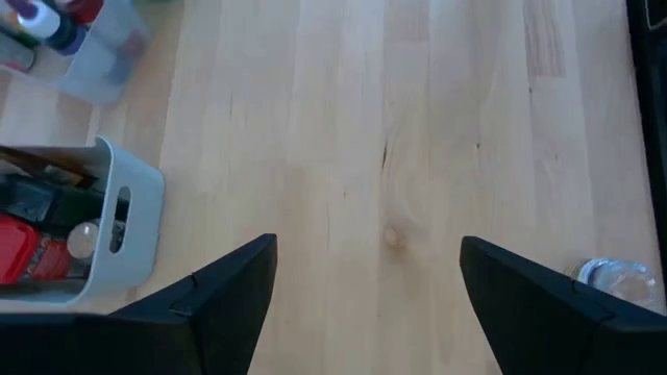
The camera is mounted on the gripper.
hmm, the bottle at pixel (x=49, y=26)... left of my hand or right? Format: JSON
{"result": "left"}
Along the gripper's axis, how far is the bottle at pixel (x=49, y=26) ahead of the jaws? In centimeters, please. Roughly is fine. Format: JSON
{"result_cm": 24}
